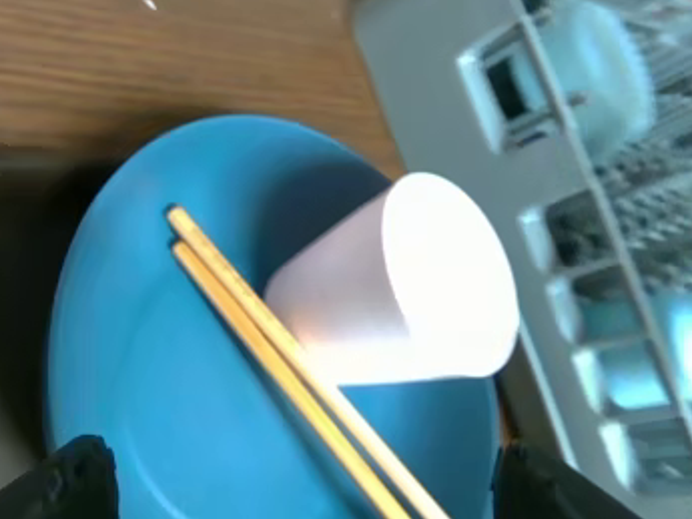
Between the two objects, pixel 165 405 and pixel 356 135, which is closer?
pixel 165 405

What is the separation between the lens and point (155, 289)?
0.817ft

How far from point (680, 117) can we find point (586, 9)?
332 millimetres

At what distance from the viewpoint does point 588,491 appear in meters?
0.078

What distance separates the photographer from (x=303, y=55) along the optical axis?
36.9cm

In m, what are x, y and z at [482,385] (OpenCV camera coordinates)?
(0.061, 0.057, 0.300)

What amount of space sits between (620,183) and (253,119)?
0.437 meters

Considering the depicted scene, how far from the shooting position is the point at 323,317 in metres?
0.244

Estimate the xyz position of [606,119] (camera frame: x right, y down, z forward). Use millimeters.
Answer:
(164, -89, 419)

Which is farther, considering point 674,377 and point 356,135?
point 356,135

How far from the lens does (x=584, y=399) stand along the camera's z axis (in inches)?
13.89

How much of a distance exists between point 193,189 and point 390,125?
0.582 feet

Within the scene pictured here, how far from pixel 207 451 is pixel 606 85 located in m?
0.328

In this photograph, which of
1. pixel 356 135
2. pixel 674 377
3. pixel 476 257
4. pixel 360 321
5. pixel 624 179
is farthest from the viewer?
pixel 624 179

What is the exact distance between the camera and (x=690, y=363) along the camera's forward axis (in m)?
0.345

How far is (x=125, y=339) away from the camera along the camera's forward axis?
235mm

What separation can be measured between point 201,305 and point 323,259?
0.056 meters

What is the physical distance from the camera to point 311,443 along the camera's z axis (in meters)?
0.281

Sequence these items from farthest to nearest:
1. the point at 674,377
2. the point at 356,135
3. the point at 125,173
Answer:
the point at 356,135 → the point at 674,377 → the point at 125,173

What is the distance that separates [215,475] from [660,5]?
0.603m

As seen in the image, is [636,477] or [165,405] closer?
[165,405]

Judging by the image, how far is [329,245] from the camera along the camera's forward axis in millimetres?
247

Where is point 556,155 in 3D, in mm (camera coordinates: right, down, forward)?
(107, -54, 341)
